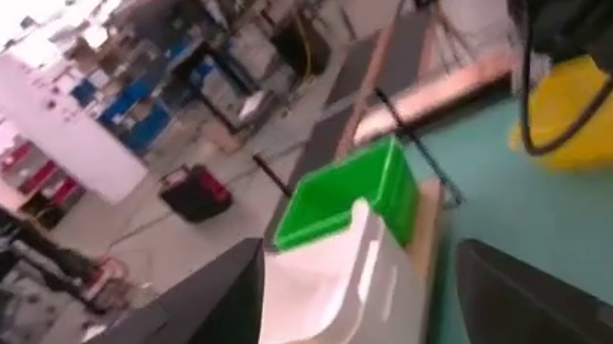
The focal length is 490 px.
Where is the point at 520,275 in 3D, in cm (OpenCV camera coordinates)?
(3.7, 1.8, 8.3)

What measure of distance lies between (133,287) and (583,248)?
3628mm

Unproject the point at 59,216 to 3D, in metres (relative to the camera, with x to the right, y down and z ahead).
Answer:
(-2.399, 0.433, 4.784)

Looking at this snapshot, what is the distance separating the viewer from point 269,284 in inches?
20.53

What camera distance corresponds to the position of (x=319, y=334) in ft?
1.165

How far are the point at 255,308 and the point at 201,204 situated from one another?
374.4 cm

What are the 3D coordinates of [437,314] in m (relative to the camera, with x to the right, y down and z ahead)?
(0.132, 0.144, 0.489)

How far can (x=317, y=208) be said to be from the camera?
657 millimetres

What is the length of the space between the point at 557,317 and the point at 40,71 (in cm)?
514.9

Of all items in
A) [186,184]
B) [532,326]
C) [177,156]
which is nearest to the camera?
[532,326]

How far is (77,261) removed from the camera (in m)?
3.399

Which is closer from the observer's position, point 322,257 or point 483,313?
point 483,313

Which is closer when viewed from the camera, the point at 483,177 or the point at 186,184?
the point at 483,177

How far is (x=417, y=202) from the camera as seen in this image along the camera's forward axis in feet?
1.893

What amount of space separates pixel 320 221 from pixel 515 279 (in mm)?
573

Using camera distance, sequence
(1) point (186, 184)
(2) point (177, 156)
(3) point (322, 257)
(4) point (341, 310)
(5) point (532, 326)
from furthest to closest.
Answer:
1. (2) point (177, 156)
2. (1) point (186, 184)
3. (3) point (322, 257)
4. (4) point (341, 310)
5. (5) point (532, 326)

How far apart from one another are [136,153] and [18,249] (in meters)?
1.856

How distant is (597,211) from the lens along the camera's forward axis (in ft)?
1.456

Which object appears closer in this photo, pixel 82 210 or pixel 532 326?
pixel 532 326

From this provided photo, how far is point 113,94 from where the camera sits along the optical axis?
476.7 centimetres

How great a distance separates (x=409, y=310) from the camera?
0.433 meters

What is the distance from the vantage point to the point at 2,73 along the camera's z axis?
14.232 ft

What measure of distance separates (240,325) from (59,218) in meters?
5.298
